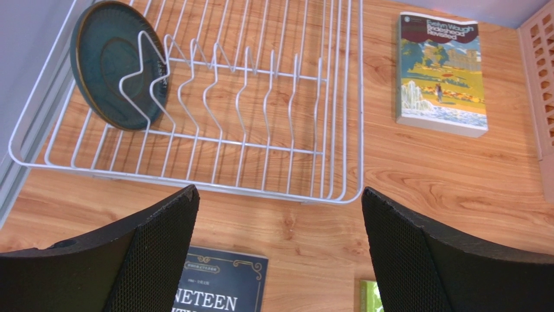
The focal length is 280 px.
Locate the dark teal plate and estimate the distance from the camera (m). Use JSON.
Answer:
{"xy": [114, 65], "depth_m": 0.303}

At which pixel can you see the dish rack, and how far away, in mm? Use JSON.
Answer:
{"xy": [247, 110], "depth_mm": 395}

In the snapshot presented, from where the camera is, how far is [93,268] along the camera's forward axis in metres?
0.066

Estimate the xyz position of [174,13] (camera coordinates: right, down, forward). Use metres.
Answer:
(-0.166, -0.226, 0.436)

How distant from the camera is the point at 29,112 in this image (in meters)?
0.369

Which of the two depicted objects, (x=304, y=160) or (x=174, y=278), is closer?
(x=174, y=278)

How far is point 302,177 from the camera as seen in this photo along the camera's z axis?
37.2 cm

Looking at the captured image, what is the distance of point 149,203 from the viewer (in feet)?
1.120

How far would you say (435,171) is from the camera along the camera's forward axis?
1.295 ft

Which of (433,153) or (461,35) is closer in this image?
(433,153)

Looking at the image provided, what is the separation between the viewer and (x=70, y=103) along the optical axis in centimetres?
37.2

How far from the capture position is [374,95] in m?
0.425

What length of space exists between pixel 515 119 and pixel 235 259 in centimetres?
47.1

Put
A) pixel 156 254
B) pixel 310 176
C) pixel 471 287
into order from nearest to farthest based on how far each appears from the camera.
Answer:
pixel 471 287
pixel 156 254
pixel 310 176

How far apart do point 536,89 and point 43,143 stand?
725 millimetres

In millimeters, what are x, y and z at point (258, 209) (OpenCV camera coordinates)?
(-29, 63, 353)

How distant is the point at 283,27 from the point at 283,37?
2.0cm

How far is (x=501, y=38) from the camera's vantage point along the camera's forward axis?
19.33 inches

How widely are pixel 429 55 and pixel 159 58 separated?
0.396 meters
